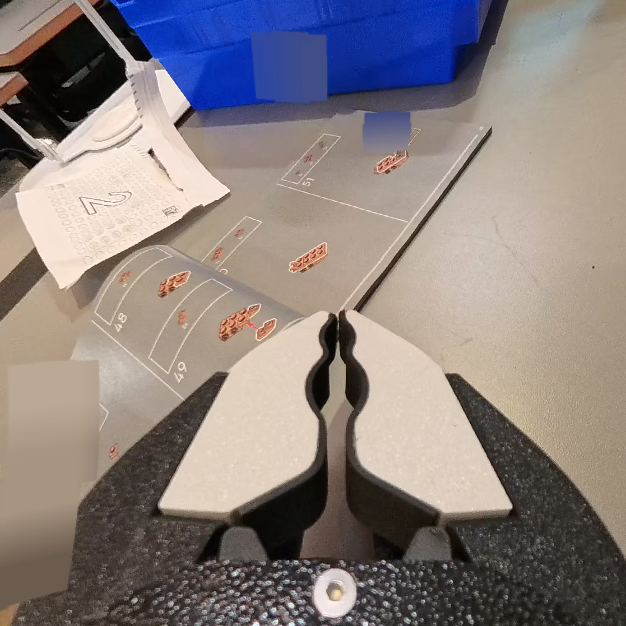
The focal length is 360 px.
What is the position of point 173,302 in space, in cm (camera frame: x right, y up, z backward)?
(-7.0, 0.4, -19.5)

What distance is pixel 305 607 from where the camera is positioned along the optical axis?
0.044 m

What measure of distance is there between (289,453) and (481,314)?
0.446ft

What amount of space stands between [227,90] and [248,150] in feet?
0.283

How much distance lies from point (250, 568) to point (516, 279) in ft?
0.580

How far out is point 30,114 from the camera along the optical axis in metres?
1.650

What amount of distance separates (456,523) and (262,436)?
0.041 metres

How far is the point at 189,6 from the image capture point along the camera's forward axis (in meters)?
0.313

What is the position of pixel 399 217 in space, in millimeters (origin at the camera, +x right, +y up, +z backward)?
(54, 56, -223)

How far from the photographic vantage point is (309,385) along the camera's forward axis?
0.090m

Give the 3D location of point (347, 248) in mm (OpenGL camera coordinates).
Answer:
(22, 37, -223)

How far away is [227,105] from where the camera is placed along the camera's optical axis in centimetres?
38.9

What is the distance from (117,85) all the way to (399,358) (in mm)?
2260

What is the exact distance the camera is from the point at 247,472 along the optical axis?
0.222 feet

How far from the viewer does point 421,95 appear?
0.291 metres

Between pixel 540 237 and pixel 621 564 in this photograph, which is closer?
pixel 621 564

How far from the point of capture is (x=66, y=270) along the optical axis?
280mm

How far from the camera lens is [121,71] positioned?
6.014 ft

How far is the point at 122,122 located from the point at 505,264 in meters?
0.427
